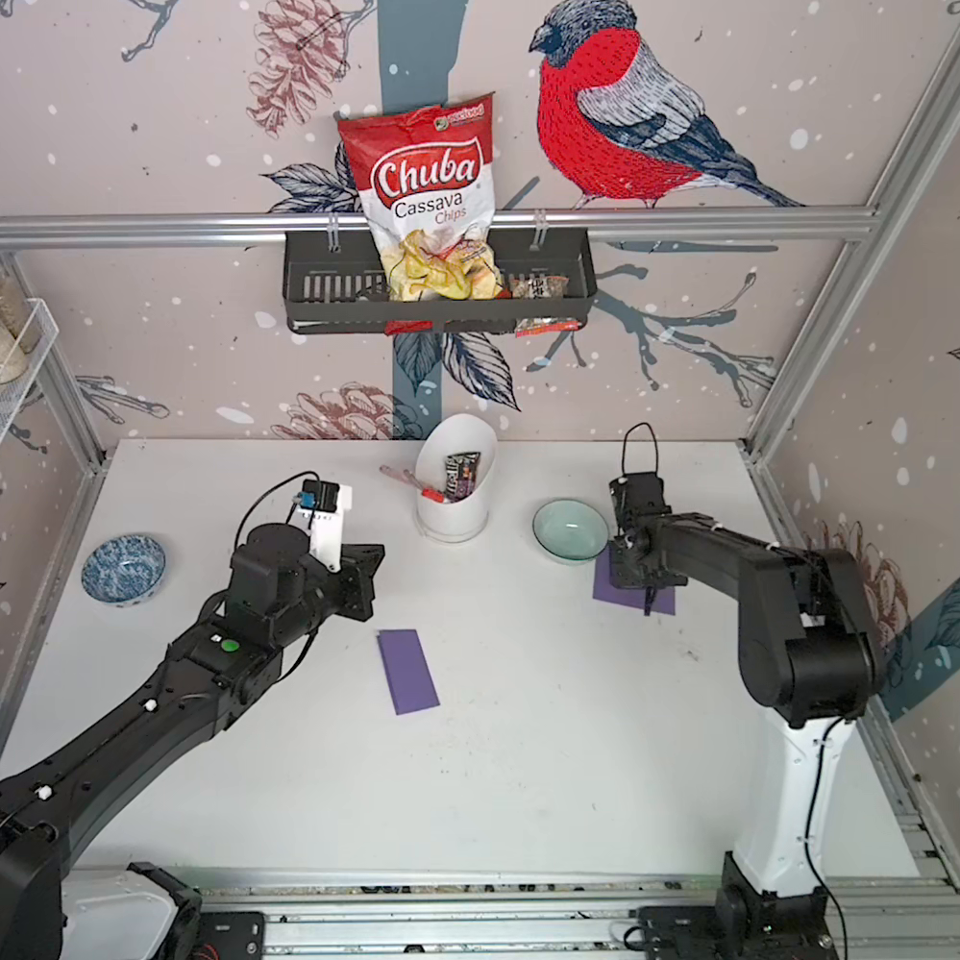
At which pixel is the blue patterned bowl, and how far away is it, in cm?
(126, 570), 106.6 cm
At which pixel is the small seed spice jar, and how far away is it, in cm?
(6, 295), 86.1 cm
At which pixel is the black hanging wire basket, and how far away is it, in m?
(333, 280), 0.961 m
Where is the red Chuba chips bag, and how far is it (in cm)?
(426, 177), 81.5 cm
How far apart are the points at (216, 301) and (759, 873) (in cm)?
99.3
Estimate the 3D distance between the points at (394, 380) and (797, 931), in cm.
90.0
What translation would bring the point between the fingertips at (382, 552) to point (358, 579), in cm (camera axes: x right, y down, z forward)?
-2.3, 2.1, -10.7
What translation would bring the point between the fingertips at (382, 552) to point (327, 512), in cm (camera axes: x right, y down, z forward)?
-5.5, -4.7, -10.4
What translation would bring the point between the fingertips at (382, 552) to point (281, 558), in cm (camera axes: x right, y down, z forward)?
-8.7, -0.8, -20.1
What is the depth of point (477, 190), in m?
0.841
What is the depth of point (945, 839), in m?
0.866
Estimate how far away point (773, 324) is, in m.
1.112
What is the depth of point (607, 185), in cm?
95.0
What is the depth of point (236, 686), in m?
0.583
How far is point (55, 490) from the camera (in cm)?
119.1
